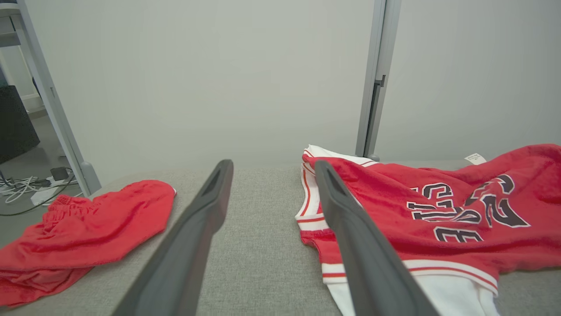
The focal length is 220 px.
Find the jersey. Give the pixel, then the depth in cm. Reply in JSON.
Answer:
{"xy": [438, 206], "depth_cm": 29.1}

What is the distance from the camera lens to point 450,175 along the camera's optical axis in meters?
0.32

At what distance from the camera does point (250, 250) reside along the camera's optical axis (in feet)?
0.80

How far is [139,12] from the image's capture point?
0.56m

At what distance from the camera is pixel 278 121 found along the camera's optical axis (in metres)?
0.69

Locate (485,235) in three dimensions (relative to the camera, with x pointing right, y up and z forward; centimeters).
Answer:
(23.3, -9.2, 23.4)

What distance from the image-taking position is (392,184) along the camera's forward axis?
30.7 centimetres

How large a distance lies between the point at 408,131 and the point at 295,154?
0.38 meters

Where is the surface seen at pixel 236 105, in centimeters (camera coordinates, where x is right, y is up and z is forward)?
(-13.6, 15.1, 67.0)

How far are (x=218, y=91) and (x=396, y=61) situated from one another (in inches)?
20.83

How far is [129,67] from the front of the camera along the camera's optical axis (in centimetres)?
62.3

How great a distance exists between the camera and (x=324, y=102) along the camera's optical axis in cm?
66.1

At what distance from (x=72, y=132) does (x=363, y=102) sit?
985 millimetres

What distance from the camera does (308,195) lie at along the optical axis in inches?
12.99

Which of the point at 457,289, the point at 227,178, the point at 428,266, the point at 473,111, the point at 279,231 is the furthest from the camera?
the point at 473,111

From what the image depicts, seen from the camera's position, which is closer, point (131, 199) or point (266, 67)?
point (131, 199)

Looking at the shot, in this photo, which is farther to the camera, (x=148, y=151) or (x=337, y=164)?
(x=148, y=151)

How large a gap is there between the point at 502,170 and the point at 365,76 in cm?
41.2
